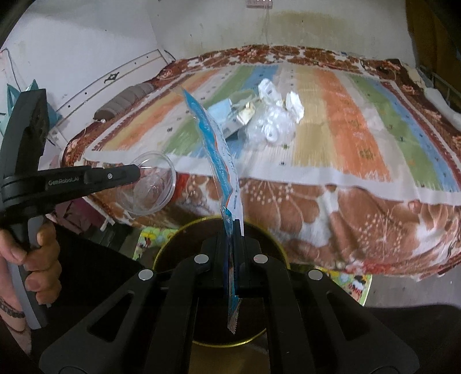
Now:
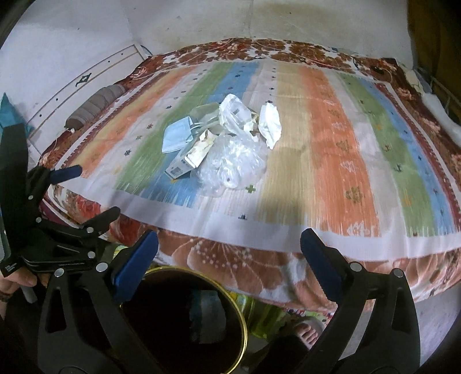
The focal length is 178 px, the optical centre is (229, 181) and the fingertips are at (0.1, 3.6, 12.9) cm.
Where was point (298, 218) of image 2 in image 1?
[325, 163]
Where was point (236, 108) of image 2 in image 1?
[270, 89]
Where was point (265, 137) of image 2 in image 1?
[292, 114]
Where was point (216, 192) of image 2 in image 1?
[259, 146]
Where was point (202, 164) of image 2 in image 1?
[248, 124]
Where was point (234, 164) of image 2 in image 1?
[274, 123]
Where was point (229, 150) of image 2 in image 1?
[269, 113]
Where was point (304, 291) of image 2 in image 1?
[339, 223]
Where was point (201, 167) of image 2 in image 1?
[248, 126]
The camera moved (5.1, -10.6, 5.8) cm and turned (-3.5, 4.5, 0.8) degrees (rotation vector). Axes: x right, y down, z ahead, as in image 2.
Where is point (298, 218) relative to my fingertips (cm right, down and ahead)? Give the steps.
Match in image 1: (325, 163)
Lens distortion: too large to triangulate
Depth: about 23.9 cm
Right of the camera: about 10.1 cm
Down from the camera: about 5.3 cm
Offset = (right, down, depth) - fingertips = (10.1, 5.3, 23.9) - (0.1, 3.6, 12.9) = (10.0, 1.7, 11.0) cm
Would the fingertips close on that exact spot? no
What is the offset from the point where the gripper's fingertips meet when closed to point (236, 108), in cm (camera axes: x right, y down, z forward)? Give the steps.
Match in image 1: (270, 89)
Lens distortion: too large to triangulate
Depth: about 29.4 cm
Right of the camera: about 1.4 cm
Down from the camera: about -13.0 cm
Offset = (right, down, depth) - fingertips = (1.4, -13.0, 29.4) - (0.1, 3.6, 12.9) = (1.3, -16.6, 16.5) cm
Would the fingertips close on that exact spot? no
